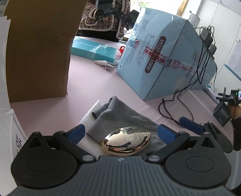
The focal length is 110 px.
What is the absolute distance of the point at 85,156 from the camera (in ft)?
0.21

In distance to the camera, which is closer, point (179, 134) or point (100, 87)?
point (179, 134)

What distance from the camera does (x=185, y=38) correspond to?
0.25m

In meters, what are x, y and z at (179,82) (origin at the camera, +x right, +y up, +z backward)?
(0.251, 0.072, -0.438)

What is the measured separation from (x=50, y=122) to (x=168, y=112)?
34.3 cm

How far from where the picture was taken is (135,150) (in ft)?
0.58

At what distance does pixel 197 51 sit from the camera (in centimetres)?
34.9

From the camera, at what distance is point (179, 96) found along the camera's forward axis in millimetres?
519

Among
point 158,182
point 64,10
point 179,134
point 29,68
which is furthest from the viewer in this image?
point 29,68

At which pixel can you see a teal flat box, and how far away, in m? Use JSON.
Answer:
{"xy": [93, 49], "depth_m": 0.458}

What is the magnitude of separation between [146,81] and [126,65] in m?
0.11

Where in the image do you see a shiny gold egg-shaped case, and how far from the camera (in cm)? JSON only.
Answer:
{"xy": [126, 141], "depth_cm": 18.0}

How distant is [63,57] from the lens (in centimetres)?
18.0

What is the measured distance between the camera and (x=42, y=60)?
15.7 centimetres

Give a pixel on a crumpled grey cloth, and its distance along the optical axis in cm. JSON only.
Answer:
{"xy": [120, 114], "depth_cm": 23.9}

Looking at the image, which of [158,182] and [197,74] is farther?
[197,74]

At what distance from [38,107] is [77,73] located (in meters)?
0.18

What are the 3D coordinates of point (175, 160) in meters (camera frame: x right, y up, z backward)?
(0.033, -0.037, -0.054)

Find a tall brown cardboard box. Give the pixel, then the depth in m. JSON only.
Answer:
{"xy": [37, 49], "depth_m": 0.138}

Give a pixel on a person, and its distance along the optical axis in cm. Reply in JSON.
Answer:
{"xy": [108, 25], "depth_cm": 77.2}

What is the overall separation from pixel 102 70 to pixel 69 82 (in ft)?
0.51

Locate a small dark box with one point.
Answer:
[223, 114]

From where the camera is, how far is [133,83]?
1.239ft
